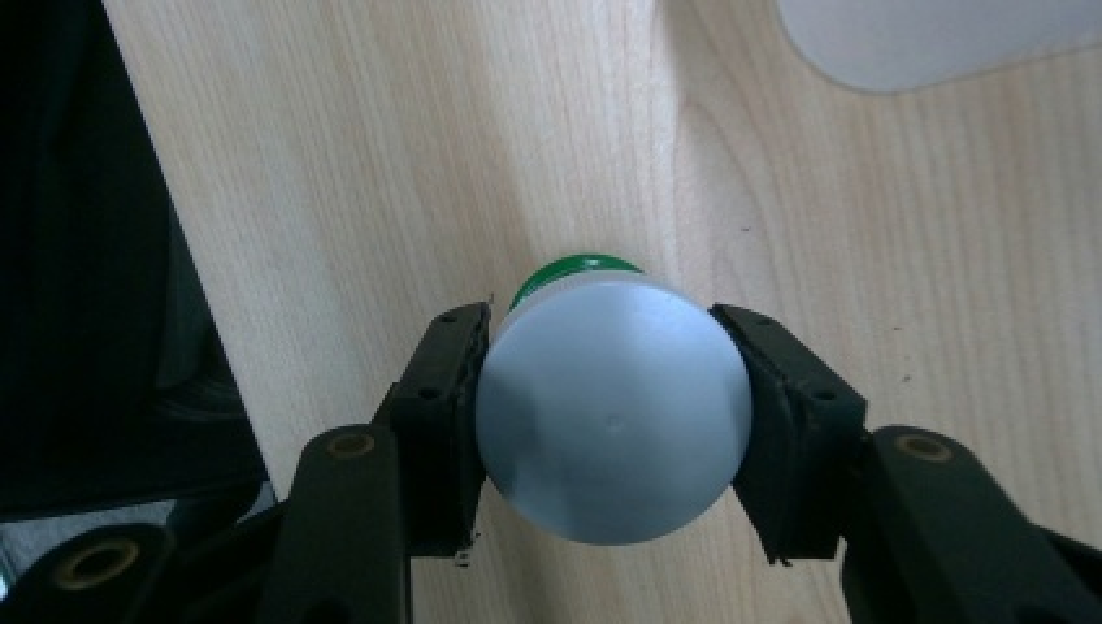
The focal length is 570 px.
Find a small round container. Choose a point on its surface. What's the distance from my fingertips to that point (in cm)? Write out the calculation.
Where the fingertips would meet: at (594, 344), depth ≈ 11.2 cm
Small round container: at (614, 406), depth ≈ 7.9 cm
Forward = object depth - fingertip depth = 7.9 - 11.2 = -3.3 cm
Right of the fingertips ≈ 0.0 cm
Down from the fingertips ≈ 0.7 cm
Straight-line distance = sqrt(forward^2 + right^2 + down^2) = sqrt((-3.3)^2 + 0.0^2 + 0.7^2) = 3.4 cm
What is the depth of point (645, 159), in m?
0.14
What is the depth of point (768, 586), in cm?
15.8
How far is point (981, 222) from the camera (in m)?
0.14
